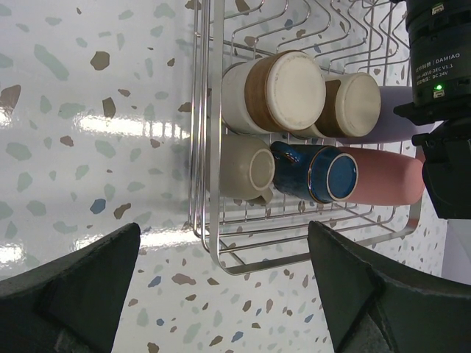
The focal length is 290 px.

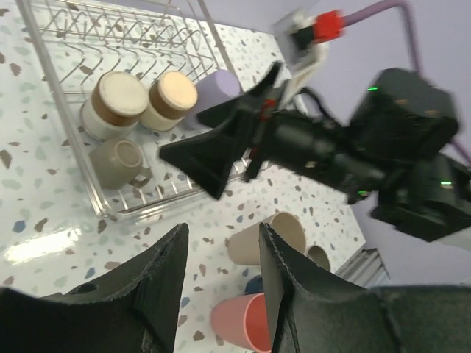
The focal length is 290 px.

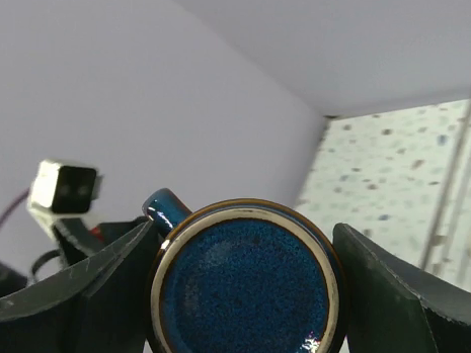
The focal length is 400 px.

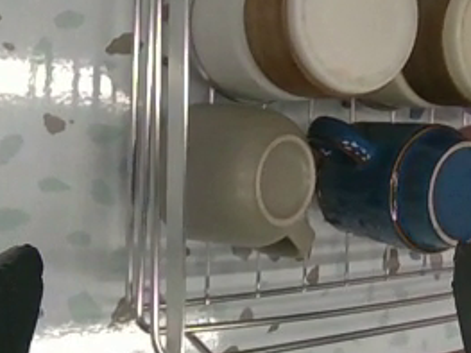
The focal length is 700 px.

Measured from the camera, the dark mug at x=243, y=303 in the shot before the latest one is 4.3in away.
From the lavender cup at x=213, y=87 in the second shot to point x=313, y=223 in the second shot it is 16.9in.
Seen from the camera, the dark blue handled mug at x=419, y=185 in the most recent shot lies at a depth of 12.3in.
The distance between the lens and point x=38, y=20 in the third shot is 26.2in.
